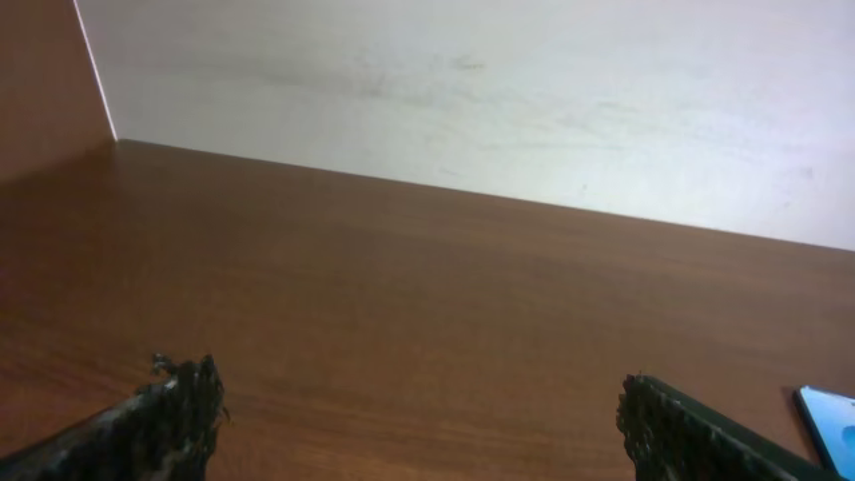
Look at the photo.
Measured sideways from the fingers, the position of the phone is 30.3 centimeters to the right.
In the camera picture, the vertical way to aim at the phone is down.
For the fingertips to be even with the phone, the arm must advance 16.8 centimeters.
